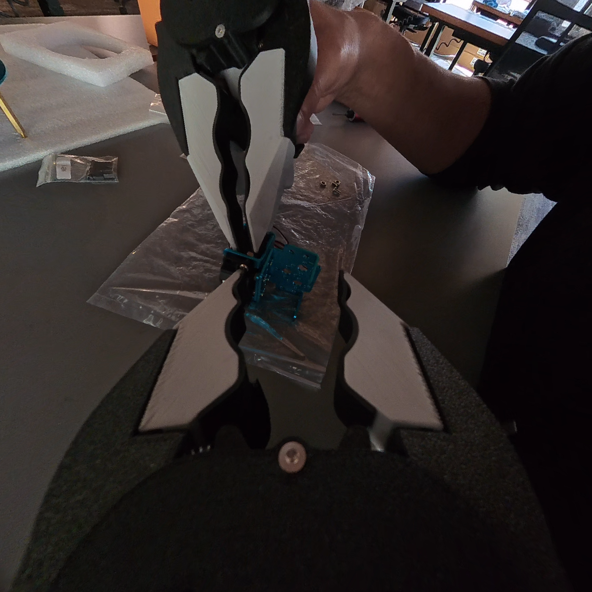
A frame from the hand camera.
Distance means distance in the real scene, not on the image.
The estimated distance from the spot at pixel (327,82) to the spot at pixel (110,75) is 30.7 cm.
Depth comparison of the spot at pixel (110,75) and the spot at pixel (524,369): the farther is the spot at pixel (110,75).
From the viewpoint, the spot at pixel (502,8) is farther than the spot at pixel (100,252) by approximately 235.6 cm.
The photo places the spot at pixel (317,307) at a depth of 21.2 cm.
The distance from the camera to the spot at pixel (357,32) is 19.8 cm.
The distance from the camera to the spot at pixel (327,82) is 18.4 cm.
